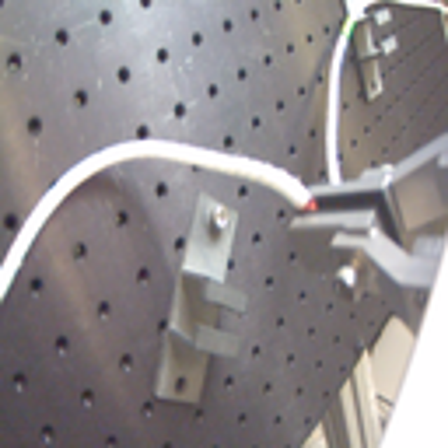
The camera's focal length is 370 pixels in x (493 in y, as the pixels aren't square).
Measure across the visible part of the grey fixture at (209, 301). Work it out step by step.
True span ~ 3.6 cm
Edge pixels: (176, 295), (242, 308)
Span in the image = sqrt((242 - 176)**2 + (308 - 295)**2) = 67 px
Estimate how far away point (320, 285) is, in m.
0.274
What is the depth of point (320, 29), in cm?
27.0
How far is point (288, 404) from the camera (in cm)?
25.7
